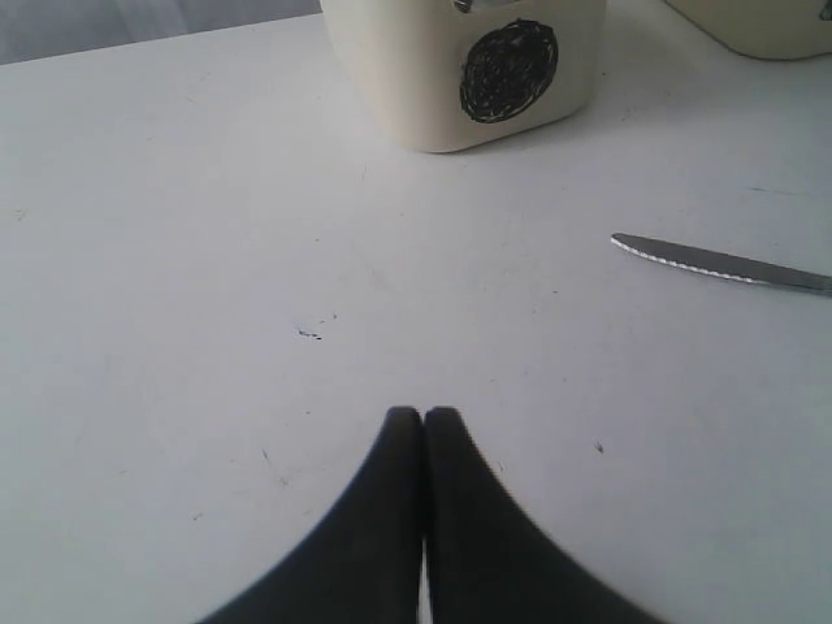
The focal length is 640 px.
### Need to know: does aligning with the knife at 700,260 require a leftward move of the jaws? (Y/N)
N

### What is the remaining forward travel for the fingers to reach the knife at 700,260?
approx. 8.1 in

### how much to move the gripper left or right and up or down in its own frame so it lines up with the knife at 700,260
5.6 in right, then 1.2 in down

